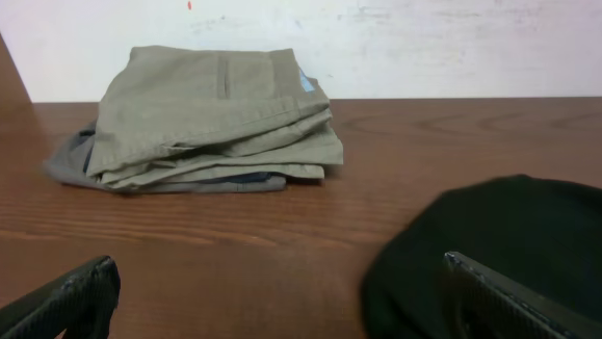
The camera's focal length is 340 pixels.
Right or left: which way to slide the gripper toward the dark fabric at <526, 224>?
right
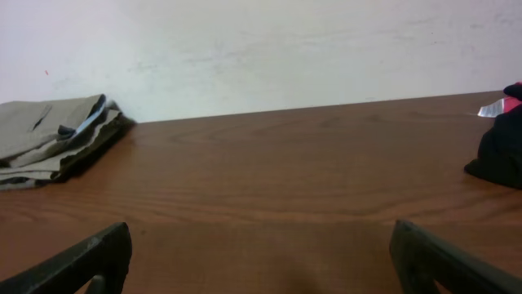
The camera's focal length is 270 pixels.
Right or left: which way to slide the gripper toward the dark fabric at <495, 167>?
right
